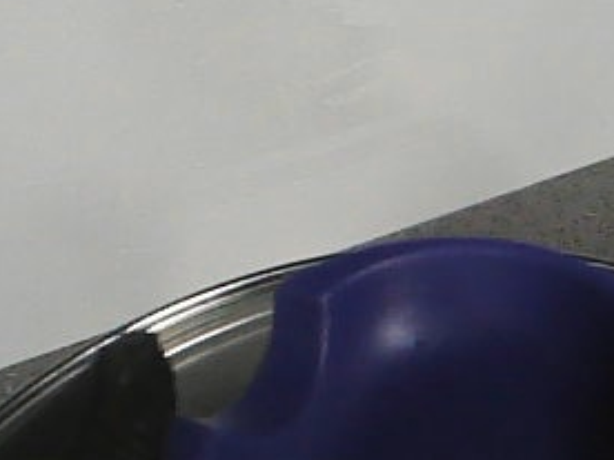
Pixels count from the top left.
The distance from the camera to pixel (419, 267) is 133 mm.
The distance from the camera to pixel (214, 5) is 377 mm.
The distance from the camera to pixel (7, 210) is 389 mm.
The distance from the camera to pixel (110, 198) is 403 mm.
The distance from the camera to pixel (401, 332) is 130 mm.
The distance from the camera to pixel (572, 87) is 468 mm.
